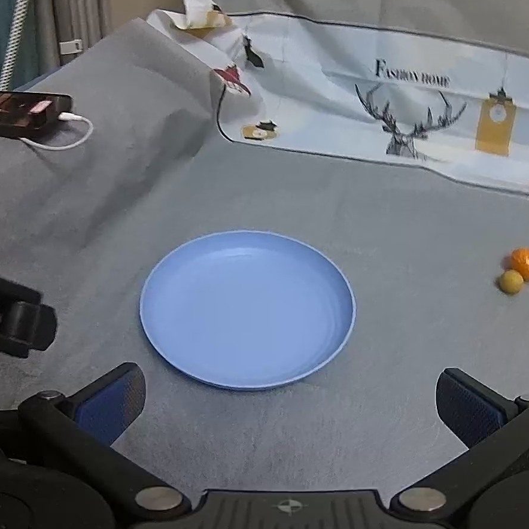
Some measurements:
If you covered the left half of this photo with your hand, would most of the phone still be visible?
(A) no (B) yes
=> A
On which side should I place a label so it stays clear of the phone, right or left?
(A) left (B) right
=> B
